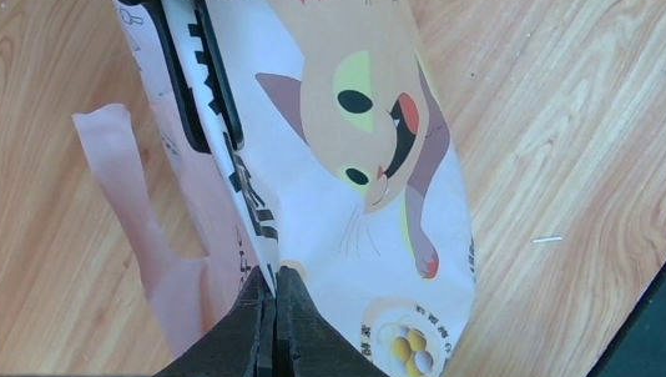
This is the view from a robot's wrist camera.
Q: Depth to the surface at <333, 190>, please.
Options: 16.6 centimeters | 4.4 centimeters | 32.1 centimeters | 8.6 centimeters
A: 16.6 centimeters
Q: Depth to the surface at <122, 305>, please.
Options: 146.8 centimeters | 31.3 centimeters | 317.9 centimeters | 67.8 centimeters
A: 31.3 centimeters
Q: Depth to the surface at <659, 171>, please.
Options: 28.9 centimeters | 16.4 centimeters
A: 28.9 centimeters
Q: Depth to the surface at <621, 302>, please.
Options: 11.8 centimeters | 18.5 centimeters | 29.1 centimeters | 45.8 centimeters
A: 29.1 centimeters
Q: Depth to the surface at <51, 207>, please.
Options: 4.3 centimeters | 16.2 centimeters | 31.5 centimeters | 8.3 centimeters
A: 31.5 centimeters
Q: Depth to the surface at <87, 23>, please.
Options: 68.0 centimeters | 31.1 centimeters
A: 31.1 centimeters
